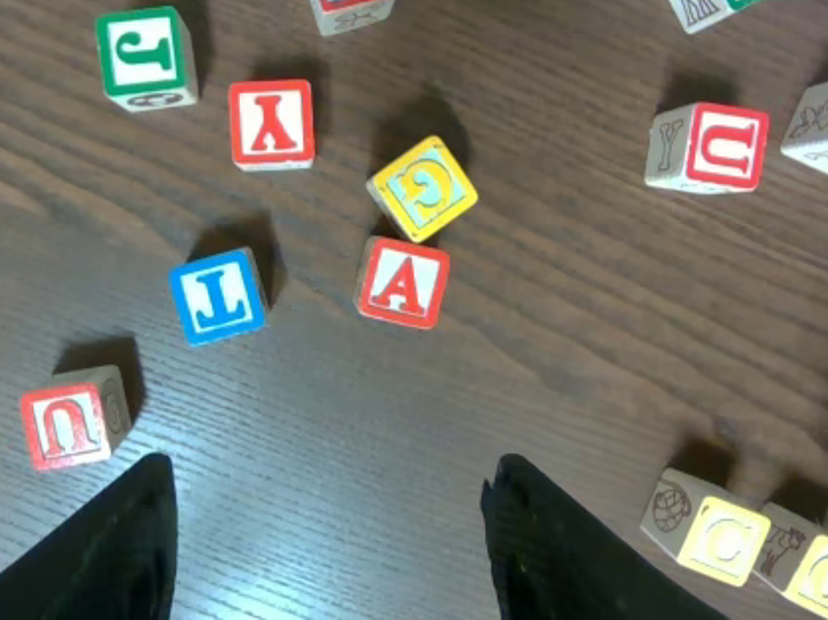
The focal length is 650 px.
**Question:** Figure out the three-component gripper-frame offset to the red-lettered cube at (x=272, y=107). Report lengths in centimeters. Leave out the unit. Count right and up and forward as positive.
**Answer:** [-2.0, 2.0, 16.7]

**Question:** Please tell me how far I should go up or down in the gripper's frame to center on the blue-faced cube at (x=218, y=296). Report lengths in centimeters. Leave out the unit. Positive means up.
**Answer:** -4.4

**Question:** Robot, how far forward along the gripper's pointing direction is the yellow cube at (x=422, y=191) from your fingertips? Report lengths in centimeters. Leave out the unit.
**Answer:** 15.7

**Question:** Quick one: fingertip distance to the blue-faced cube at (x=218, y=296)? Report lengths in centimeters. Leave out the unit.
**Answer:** 15.2

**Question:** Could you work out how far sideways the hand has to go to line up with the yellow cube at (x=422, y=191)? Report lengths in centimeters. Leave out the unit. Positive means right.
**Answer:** 3.6

